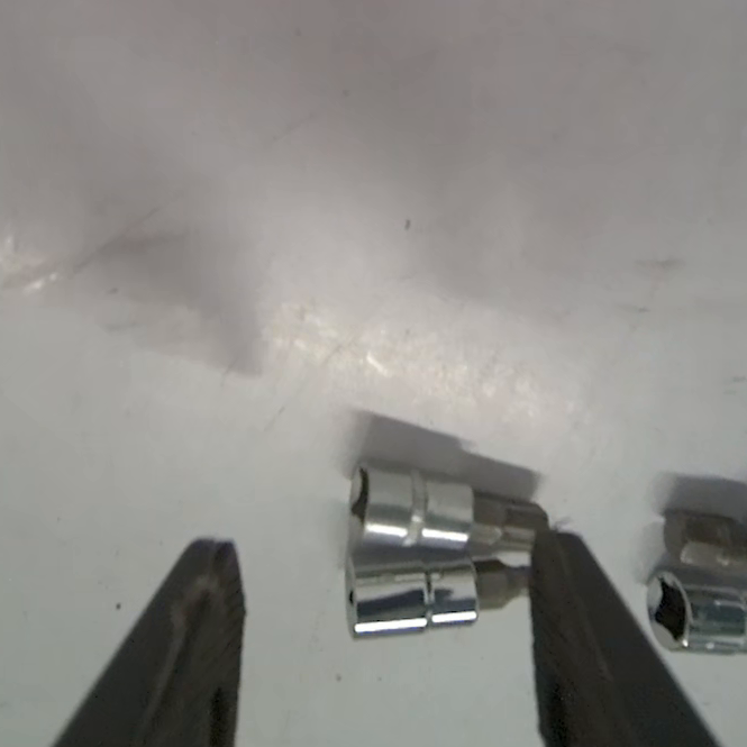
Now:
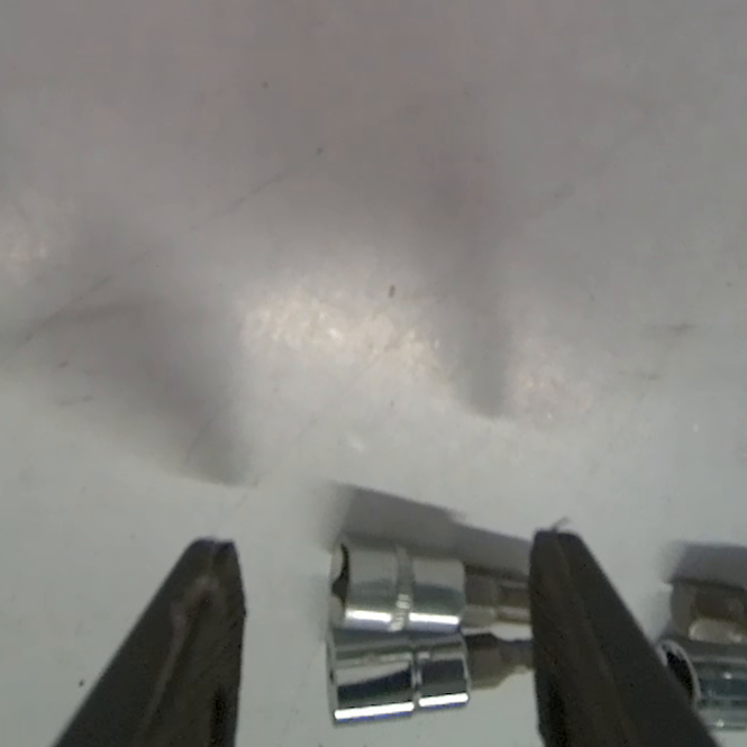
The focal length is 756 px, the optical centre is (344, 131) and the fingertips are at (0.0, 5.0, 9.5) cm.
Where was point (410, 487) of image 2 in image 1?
[424, 415]
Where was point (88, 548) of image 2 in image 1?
[130, 469]
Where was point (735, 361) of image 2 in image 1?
[717, 296]
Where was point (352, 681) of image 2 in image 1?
[370, 598]
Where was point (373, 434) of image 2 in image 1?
[390, 362]
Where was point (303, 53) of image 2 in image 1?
[332, 6]
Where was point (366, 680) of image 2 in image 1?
[383, 596]
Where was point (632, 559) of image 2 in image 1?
[627, 490]
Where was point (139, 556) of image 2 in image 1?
[176, 476]
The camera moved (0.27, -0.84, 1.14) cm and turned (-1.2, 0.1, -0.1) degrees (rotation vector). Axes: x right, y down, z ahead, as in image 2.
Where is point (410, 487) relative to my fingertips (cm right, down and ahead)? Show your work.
Match in image 1: (424, 415)
Lens distortion: small
With the camera's turn undone = (424, 415) rotated by (1.2, -0.1, 0.1) degrees = (422, 397)
Disparity in y = 397 - 487 = -90 px
Pixels from centre = 397 - 131 = 266 px
Depth = (focal length * move down - pixels from centre * move ahead) / disparity = (756 * (-0.84) - 266 * 1.14) / (-90) = (-635.04 - 303.24) / (-90) = -938.28 / (-90) = 10.4 cm
Right of the camera ~ 0.9 cm
Down from the camera ~ 4.6 cm
Offset = (right, down, depth) - fingertips = (0.9, 4.6, 10.4) - (0.0, 5.0, 9.5) = (0.9, -0.4, 0.9) cm
Between the fingers? maybe
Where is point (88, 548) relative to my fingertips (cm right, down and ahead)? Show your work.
Match in image 1: (130, 469)
Lens distortion: small
With the camera's turn undone = (130, 469) rotated by (1.2, -0.1, 0.1) degrees = (130, 450)
Disparity in y = 450 - 548 = -98 px
Pixels from centre = 450 - 131 = 319 px
Depth = (focal length * move down - pixels from centre * move ahead) / disparity = (756 * (-0.84) - 319 * 1.14) / (-98) = (-635.04 - 363.66) / (-98) = -998.7 / (-98) = 10.2 cm
Right of the camera ~ -3.5 cm
Down from the camera ~ 5.3 cm
Offset = (right, down, depth) - fingertips = (-3.5, 5.3, 10.2) - (0.0, 5.0, 9.5) = (-3.5, 0.3, 0.7) cm
Between the fingers? maybe
